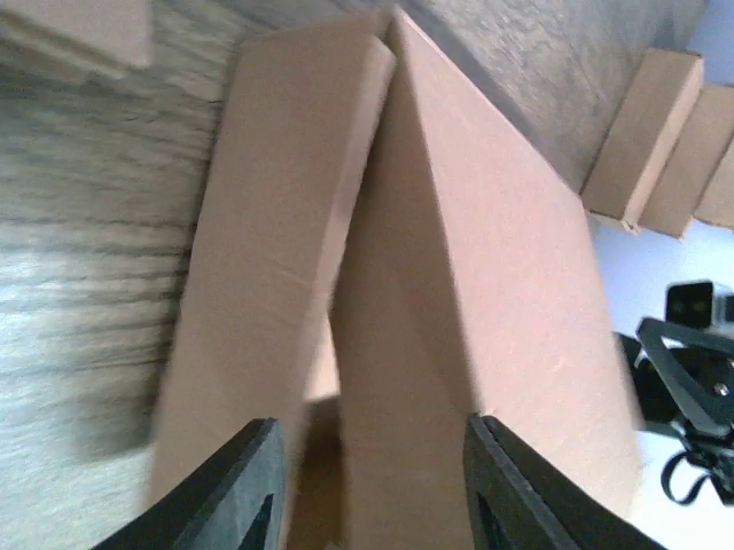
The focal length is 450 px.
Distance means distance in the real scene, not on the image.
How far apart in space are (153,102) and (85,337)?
82mm

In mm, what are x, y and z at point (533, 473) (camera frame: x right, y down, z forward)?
(24, 28, 65)

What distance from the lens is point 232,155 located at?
0.15m

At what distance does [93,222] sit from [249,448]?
10.3cm

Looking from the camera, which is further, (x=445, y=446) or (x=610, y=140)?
(x=610, y=140)

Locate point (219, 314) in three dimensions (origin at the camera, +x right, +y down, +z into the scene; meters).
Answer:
(-0.047, 0.011, 0.140)

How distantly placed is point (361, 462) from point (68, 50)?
0.12 metres

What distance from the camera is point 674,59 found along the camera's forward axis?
0.47m

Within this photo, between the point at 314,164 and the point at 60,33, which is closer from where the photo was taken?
the point at 60,33

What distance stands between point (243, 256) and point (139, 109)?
0.180 feet

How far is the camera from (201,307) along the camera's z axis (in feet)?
0.48

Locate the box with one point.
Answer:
(493,288)

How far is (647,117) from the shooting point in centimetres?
47.9

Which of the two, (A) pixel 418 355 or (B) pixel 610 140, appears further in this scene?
(B) pixel 610 140

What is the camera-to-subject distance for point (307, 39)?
135 millimetres

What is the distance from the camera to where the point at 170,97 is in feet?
0.46

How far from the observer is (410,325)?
114mm

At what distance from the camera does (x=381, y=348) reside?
0.12 meters
